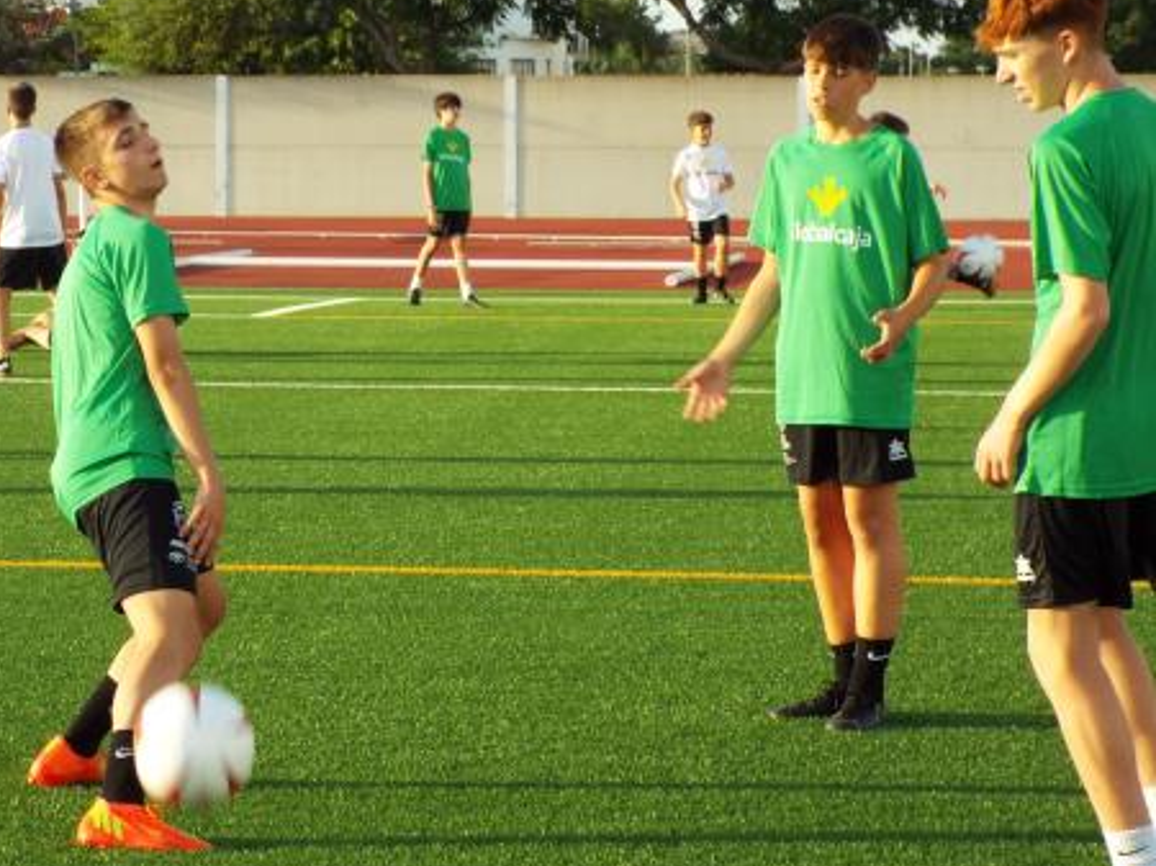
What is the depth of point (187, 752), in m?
5.246
